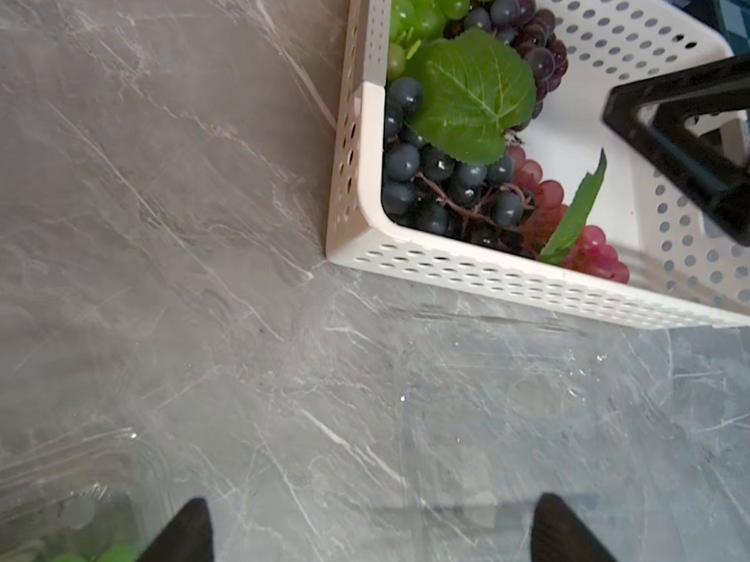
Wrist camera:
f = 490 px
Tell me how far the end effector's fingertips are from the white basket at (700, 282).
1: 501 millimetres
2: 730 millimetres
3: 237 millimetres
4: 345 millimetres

4: 345 millimetres

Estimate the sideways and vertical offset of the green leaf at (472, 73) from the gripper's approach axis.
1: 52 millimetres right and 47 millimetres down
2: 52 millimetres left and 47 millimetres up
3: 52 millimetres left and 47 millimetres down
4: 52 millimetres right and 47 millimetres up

4: 52 millimetres right and 47 millimetres up

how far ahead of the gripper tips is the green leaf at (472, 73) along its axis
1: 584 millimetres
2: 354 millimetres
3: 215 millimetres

3: 215 millimetres

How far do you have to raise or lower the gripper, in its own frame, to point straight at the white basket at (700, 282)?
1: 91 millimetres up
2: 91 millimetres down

2: 91 millimetres down

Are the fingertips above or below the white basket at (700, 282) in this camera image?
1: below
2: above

1: below

